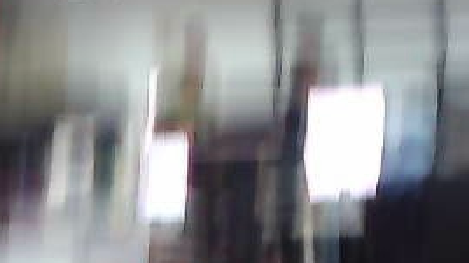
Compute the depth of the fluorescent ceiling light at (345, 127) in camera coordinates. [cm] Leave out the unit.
478.4
